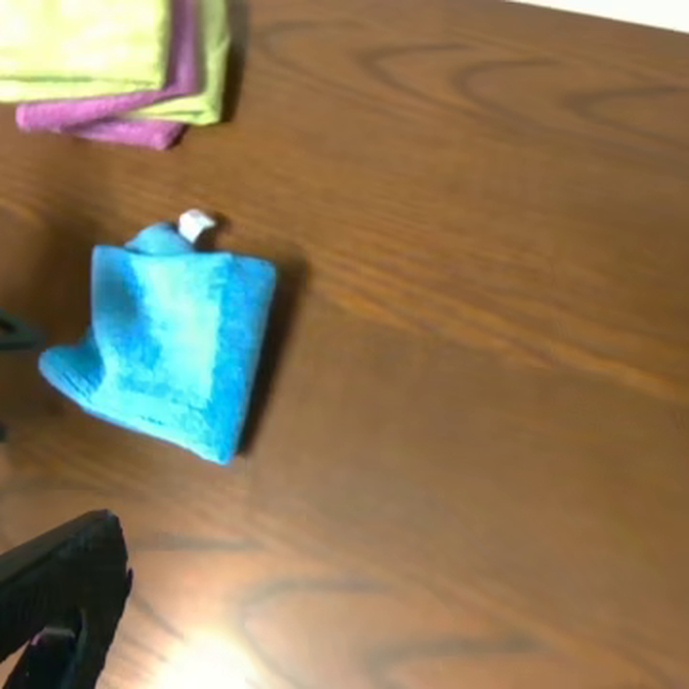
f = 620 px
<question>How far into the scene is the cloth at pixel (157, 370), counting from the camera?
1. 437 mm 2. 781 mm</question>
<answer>1</answer>
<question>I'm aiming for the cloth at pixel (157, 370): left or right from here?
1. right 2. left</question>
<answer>2</answer>
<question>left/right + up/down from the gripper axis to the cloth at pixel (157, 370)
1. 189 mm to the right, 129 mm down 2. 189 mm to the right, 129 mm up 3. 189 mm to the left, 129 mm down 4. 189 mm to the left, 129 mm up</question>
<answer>3</answer>
